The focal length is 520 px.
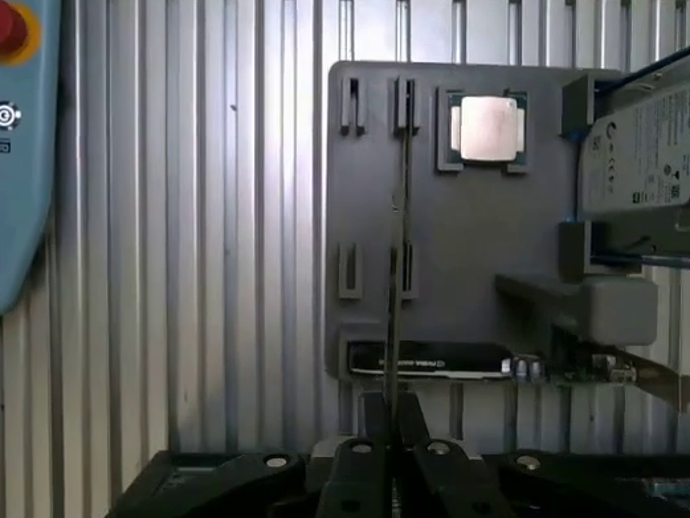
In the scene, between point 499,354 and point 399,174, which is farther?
point 399,174

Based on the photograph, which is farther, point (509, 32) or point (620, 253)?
point (509, 32)

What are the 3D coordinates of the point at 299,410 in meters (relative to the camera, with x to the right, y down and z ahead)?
(-0.032, 0.106, 0.367)

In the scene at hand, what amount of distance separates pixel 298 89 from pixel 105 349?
0.223 m

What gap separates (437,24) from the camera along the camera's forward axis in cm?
35.8

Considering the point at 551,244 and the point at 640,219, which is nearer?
the point at 640,219

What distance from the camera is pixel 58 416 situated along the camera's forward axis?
360 mm

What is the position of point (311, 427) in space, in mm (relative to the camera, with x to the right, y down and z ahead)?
(-23, 118, 369)

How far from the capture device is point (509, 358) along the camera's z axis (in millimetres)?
294

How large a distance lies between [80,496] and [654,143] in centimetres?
42.4

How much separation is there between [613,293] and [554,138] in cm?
16.8

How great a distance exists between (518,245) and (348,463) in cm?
28.6

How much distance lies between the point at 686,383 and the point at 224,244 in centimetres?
28.0

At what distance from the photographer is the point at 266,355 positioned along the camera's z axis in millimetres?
364

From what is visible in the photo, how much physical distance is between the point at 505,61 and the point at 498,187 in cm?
8.9

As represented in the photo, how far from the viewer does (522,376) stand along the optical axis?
29.1cm

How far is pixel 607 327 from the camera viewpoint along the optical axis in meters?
0.222

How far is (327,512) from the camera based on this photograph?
8.4cm

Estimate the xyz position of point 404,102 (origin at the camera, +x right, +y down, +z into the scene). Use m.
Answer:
(0.038, -0.101, 0.334)

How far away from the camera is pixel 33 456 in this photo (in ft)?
1.182

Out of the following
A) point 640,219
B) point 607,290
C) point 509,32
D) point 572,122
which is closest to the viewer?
point 607,290

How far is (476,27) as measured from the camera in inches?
14.14

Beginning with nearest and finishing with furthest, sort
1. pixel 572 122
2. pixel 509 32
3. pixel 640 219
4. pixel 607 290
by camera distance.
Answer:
pixel 607 290
pixel 640 219
pixel 572 122
pixel 509 32
